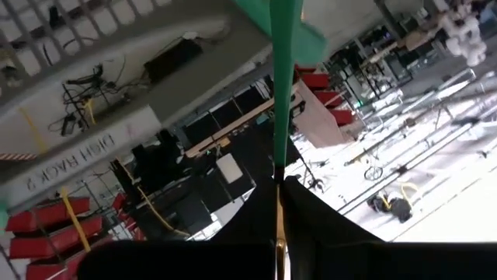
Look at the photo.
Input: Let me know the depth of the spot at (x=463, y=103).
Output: about 3.73 m
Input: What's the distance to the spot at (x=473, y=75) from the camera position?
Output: about 3.81 m
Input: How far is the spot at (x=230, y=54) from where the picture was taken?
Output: about 0.14 m
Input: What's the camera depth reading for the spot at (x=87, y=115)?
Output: about 2.26 m
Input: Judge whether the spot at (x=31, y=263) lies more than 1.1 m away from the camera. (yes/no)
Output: yes
